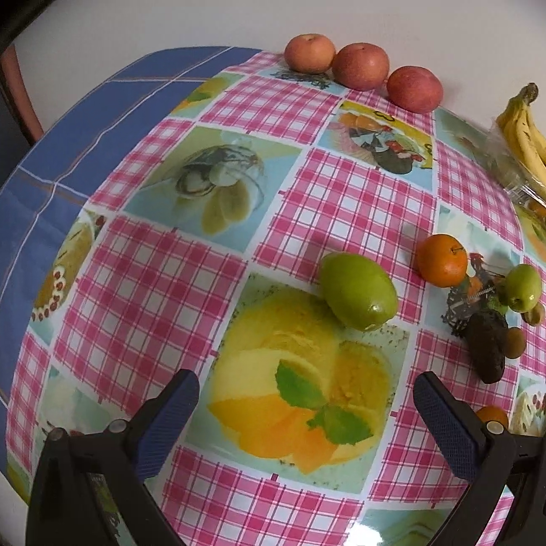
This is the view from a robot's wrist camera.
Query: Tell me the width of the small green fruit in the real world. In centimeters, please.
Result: Approx. 3.6 centimetres
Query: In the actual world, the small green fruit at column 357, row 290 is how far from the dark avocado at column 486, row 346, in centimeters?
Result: Approx. 10.3 centimetres
